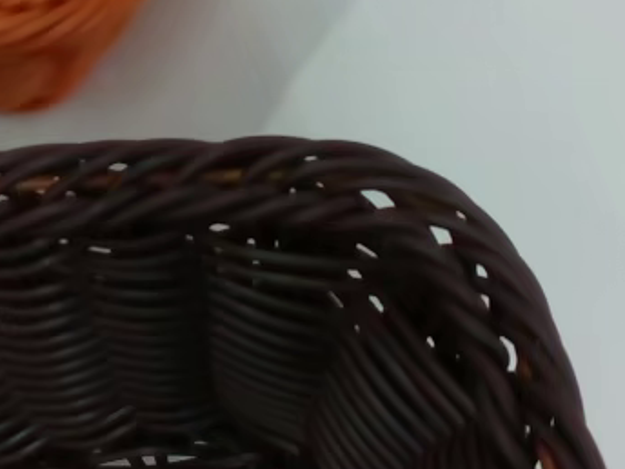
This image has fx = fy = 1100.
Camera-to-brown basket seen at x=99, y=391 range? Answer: ~0.258 metres
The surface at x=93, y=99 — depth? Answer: ~0.351 metres
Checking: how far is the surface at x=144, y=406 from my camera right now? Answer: ~0.268 metres
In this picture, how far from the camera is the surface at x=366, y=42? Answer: ~0.389 metres
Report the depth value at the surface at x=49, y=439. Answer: ~0.268 metres
